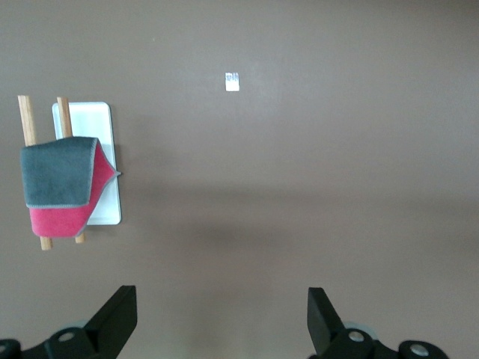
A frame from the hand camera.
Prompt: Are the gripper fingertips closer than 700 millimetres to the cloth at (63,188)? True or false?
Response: True

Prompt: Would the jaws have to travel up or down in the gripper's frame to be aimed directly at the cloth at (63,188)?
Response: Up

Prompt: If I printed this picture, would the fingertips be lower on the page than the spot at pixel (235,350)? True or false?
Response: False

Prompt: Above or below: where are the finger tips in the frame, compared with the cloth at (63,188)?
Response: Below

